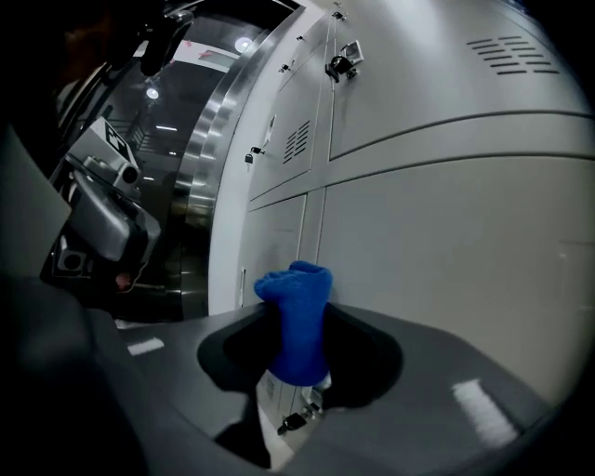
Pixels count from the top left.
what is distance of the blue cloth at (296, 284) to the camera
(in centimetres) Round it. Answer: 8 cm.
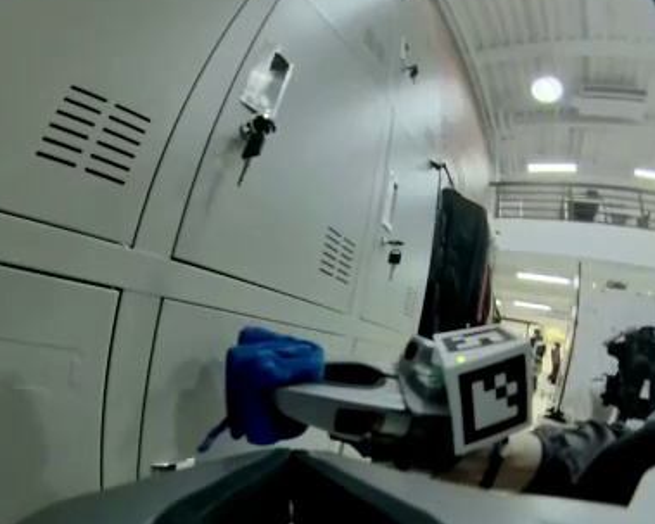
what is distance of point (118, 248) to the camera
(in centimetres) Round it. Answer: 15 cm.
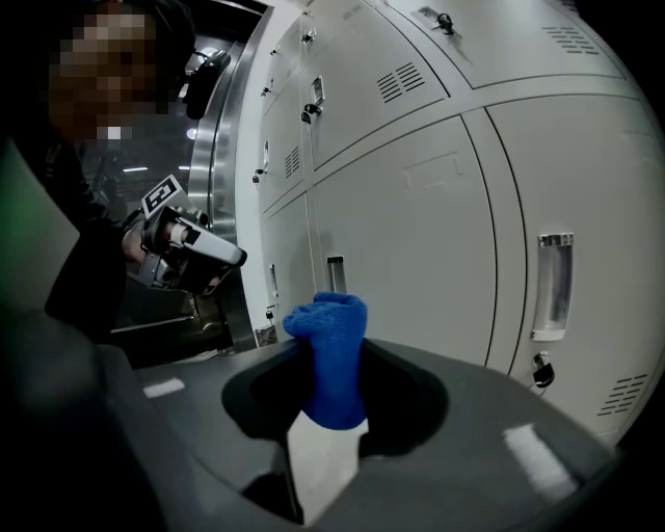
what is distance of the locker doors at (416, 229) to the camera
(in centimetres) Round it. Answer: 17 cm.
